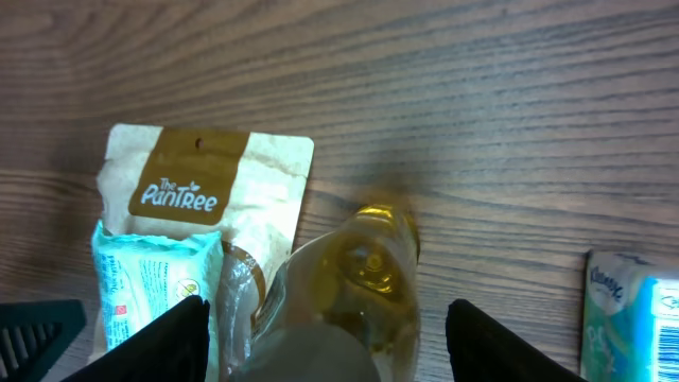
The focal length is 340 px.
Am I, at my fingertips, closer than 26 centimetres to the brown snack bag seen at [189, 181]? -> yep
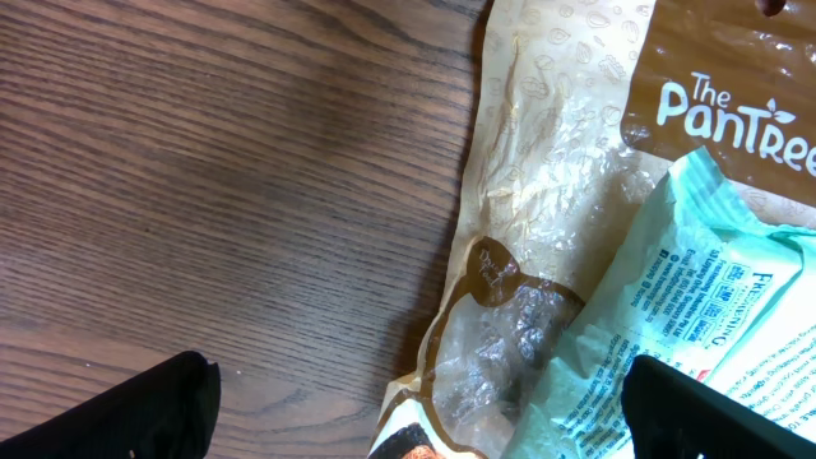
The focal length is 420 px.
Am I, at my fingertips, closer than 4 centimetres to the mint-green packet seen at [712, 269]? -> nope
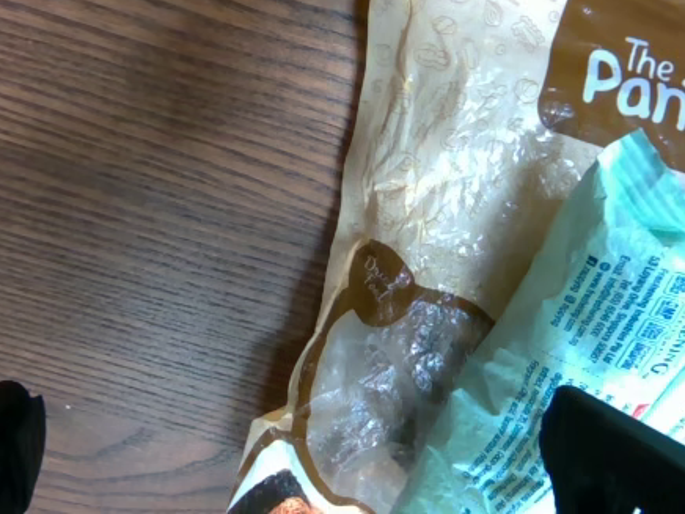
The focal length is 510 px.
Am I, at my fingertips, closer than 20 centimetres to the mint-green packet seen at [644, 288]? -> yep
